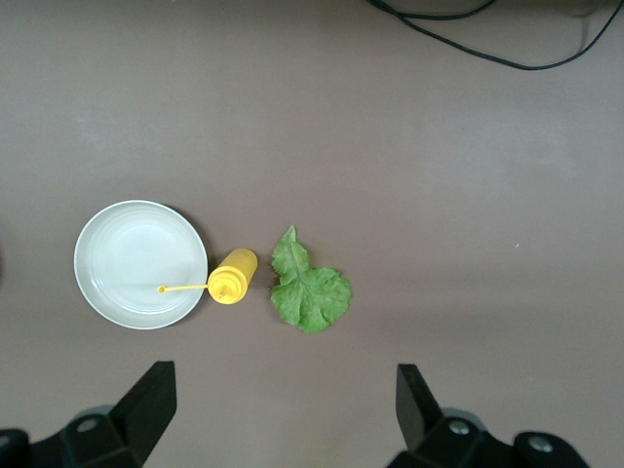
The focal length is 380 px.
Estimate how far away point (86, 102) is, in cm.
55.4
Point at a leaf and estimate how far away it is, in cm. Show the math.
Location: (310, 291)
Edges: (272, 257), (336, 321)
Size in the image = sqrt((336 - 272)**2 + (321 - 257)**2) = 91 px
Actual size ~ 14.4 cm
Depth = focal length * actual size / size in the image = 380 * 14.4 / 91 = 60.1 cm
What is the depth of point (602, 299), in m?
0.62
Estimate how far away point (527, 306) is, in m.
0.62
